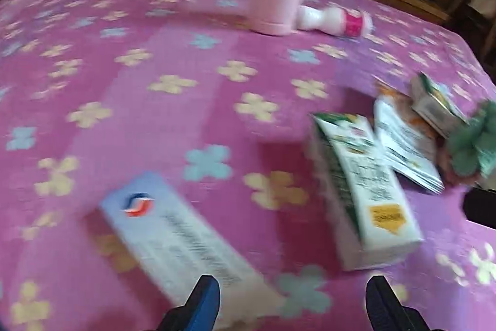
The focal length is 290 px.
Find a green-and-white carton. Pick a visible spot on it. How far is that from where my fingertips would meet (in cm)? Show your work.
Where the fingertips would meet: pixel (289, 282), depth ≈ 13.1 cm
Green-and-white carton: pixel (362, 190), depth ≈ 18.4 cm
Forward = object depth - fingertip depth = 18.4 - 13.1 = 5.3 cm
Right of the fingertips ≈ 4.7 cm
Down from the fingertips ≈ -4.6 cm
Total distance = sqrt(forward^2 + right^2 + down^2) = sqrt(5.3^2 + 4.7^2 + (-4.6)^2) = 8.4 cm
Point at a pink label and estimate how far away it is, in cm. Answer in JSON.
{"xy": [352, 23], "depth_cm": 37.3}
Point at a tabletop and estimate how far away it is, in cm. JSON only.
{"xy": [111, 38], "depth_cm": 29.2}
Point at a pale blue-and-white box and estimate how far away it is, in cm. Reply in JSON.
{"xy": [178, 242], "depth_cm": 15.9}
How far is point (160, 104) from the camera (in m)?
0.241
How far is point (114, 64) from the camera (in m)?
0.262
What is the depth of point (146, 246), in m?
0.152
